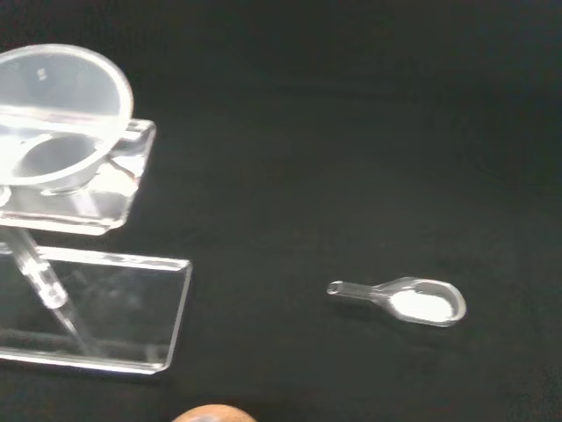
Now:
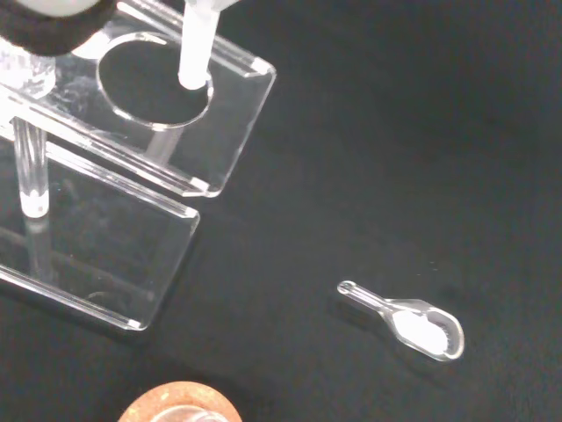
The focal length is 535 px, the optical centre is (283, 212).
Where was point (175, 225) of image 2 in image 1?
[171, 278]
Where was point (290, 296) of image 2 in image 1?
[288, 308]
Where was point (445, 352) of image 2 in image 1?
[450, 317]
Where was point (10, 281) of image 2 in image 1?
[47, 362]
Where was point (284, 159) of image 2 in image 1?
[259, 194]
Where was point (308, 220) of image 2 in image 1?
[291, 239]
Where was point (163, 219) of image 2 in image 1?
[162, 276]
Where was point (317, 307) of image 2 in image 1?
[316, 311]
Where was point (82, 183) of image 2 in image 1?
[86, 270]
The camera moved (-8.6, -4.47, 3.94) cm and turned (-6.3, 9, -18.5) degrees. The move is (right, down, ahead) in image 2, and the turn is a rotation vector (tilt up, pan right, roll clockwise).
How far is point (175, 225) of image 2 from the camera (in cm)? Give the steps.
Match in image 1: (171, 278)
Lens distortion: small
With the camera's turn undone = (171, 278) rotated by (6.3, -9, 18.5) degrees = (75, 167)
Parallax in x = 75 − 175 = -100 px
Pixels from centre = 75 − 283 = -208 px
Depth = (focal length × move right − pixels from centre × move ahead) ÷ parallax = (535 × (-8.6) − (-208) × 3.94) ÷ (-100) = (-4601 − (-819.52)) ÷ (-100) = -3781.48 ÷ (-100) = 37.8 cm
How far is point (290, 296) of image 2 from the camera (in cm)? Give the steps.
Match in image 1: (288, 308)
Lens distortion: small
With the camera's turn undone = (288, 308) rotated by (6.3, -9, 18.5) degrees = (184, 233)
Parallax in x = 184 − 290 = -106 px
Pixels from centre = 184 − 283 = -99 px
Depth = (focal length × move right − pixels from centre × move ahead) ÷ parallax = (535 × (-8.6) − (-99) × 3.94) ÷ (-106) = (-4601 − (-390.06)) ÷ (-106) = -4210.94 ÷ (-106) = 39.7 cm
